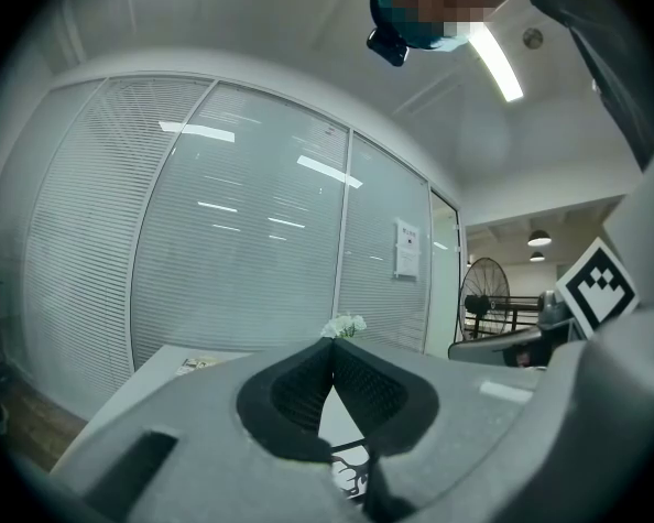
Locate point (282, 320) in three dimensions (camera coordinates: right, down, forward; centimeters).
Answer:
(-23.4, 31.2, 83.1)

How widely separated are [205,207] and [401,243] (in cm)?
135.6

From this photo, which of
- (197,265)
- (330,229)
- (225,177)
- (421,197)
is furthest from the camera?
(421,197)

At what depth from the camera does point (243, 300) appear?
754 mm

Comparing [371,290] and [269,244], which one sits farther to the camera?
[371,290]

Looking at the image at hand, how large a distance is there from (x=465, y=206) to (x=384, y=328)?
96.27 inches

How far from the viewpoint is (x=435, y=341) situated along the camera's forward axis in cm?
162.6

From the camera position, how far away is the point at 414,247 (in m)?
1.378

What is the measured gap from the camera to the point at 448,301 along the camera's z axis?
1.793 metres

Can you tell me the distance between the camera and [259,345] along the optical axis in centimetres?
76.6

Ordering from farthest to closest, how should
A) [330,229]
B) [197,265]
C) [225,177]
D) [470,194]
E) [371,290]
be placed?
[470,194], [371,290], [330,229], [225,177], [197,265]

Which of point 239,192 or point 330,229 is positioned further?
point 330,229

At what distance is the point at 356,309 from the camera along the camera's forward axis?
1047 mm

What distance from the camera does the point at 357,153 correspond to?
115.0 cm

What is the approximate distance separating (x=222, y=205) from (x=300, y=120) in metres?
0.806

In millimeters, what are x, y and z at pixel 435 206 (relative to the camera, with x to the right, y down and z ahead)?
(1320, -672, 1748)

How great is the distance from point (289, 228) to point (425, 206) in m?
1.467

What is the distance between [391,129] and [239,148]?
156.3cm

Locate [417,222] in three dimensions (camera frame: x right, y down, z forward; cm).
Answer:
(86.9, -36.9, 144.6)

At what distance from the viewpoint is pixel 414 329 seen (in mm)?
1337

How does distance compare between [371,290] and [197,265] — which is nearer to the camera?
[197,265]

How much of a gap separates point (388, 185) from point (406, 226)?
38.9 centimetres

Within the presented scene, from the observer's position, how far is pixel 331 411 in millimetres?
406
